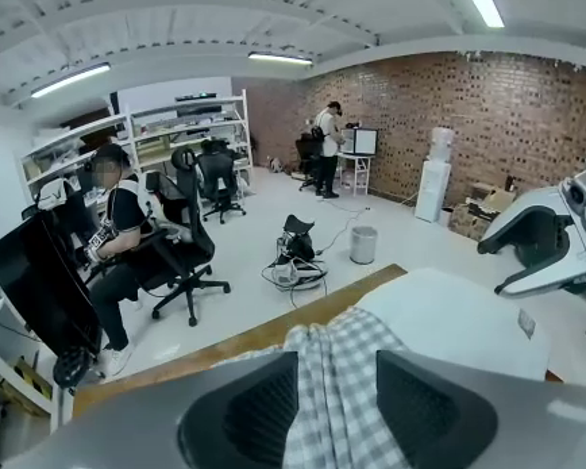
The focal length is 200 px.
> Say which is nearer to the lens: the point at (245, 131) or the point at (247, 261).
the point at (247, 261)
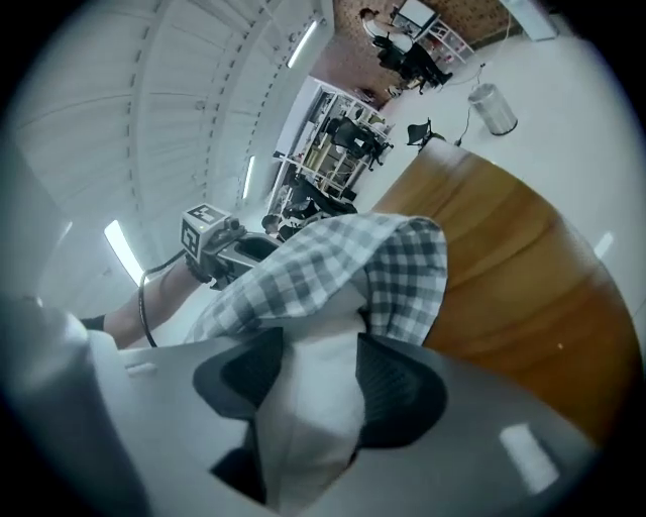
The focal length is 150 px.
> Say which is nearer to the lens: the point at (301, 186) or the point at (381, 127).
the point at (301, 186)
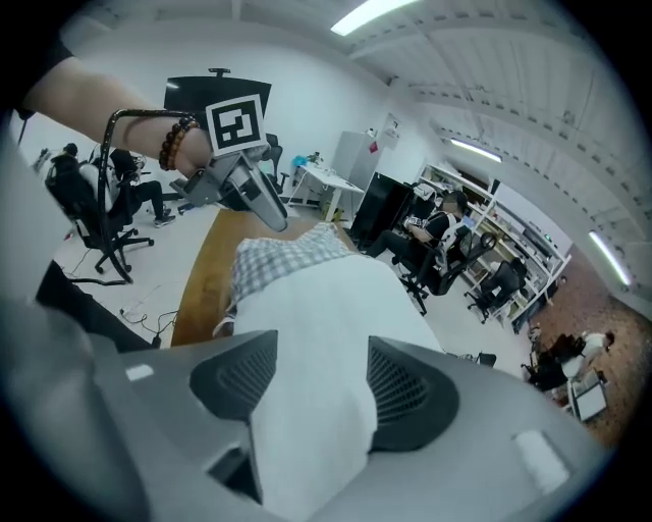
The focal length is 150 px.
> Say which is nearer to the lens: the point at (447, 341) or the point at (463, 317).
the point at (447, 341)
